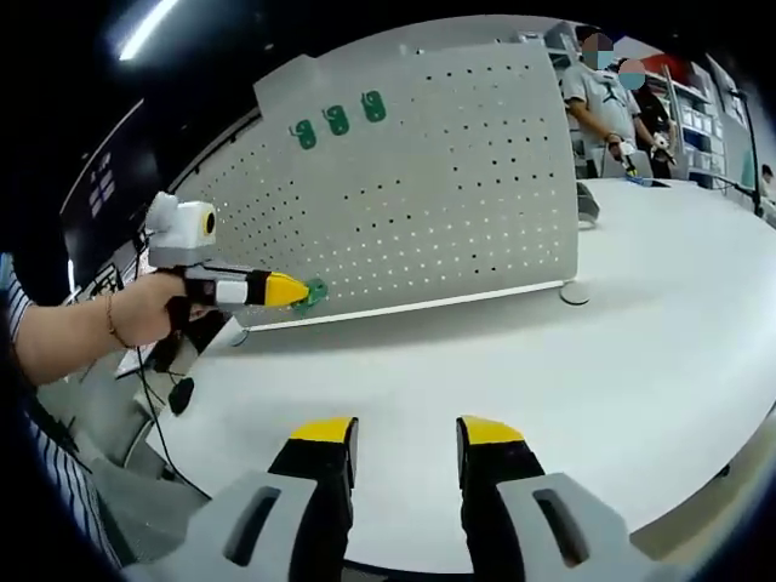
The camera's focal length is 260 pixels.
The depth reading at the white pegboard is 29.7 centimeters.
